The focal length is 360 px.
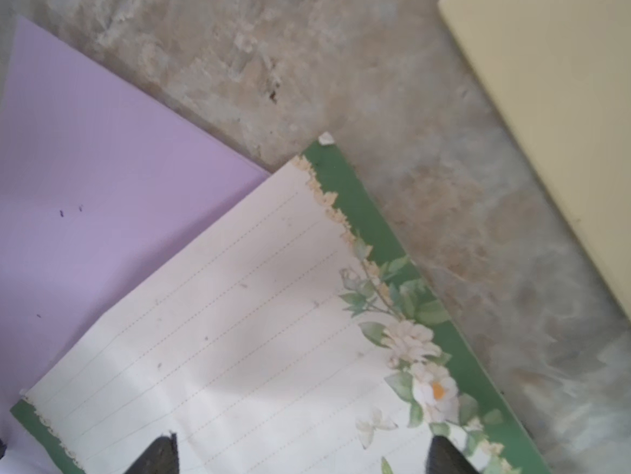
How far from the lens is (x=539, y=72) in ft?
0.308

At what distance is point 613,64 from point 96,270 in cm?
15.8

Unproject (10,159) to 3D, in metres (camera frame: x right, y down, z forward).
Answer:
(-0.106, -0.025, 0.121)

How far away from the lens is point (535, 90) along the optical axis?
95mm

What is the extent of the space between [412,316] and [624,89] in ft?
0.234

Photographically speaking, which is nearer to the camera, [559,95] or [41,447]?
[559,95]

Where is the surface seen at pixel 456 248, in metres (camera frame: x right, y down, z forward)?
(0.040, 0.004, 0.106)

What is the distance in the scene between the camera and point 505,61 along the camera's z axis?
94 millimetres

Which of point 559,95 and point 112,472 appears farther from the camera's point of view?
point 112,472

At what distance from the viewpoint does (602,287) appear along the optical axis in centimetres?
10.2

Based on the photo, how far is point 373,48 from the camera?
98 millimetres

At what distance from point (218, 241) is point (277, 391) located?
4.8 centimetres

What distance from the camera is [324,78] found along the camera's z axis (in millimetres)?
101

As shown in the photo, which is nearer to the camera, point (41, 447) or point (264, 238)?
point (264, 238)

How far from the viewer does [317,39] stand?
0.100 metres

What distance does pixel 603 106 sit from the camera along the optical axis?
9.3 centimetres

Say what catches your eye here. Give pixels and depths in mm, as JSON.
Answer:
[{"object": "green-bordered letter", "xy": [241, 339], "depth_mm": 112}]

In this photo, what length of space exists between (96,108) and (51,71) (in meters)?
0.019
